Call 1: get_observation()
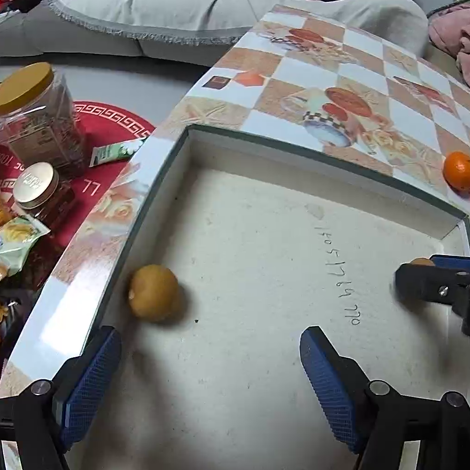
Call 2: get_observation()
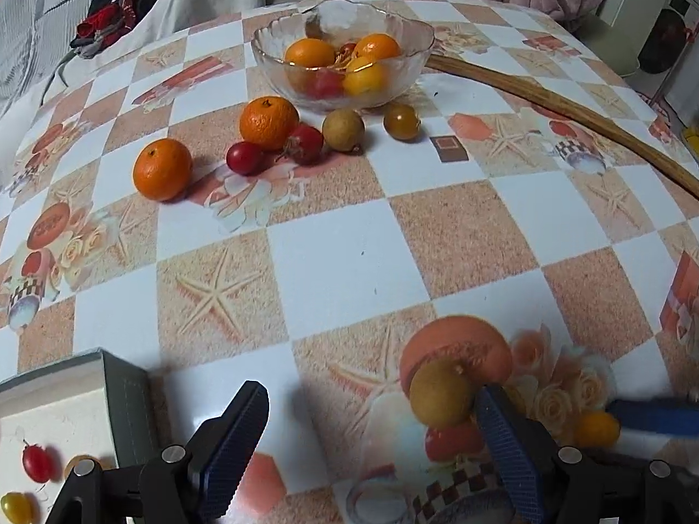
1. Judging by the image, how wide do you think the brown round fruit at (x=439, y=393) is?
25 millimeters
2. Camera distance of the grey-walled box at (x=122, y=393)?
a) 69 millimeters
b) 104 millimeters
b
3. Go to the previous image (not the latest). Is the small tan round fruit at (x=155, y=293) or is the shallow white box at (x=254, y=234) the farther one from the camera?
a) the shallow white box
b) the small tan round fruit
a
